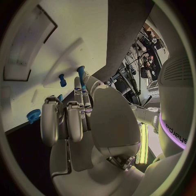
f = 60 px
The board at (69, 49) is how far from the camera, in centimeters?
That's 7.0 centimeters.
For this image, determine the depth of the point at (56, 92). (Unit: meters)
Somewhere near 0.148 meters.
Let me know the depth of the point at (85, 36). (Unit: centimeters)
Depth: 6.8 centimeters.
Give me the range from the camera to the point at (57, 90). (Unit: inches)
Estimated at 5.6 inches.
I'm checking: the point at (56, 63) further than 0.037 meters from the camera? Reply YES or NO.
YES
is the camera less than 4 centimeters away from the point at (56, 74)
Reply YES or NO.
NO
